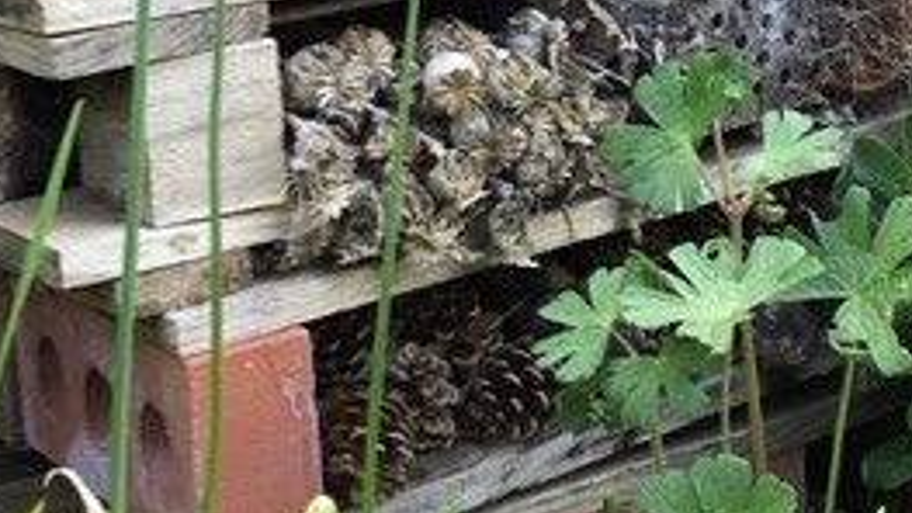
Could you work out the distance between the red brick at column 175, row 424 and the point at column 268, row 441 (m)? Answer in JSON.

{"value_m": 0.05}

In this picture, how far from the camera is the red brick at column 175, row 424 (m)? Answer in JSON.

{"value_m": 1.34}

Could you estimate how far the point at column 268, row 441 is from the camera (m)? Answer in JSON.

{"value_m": 1.36}

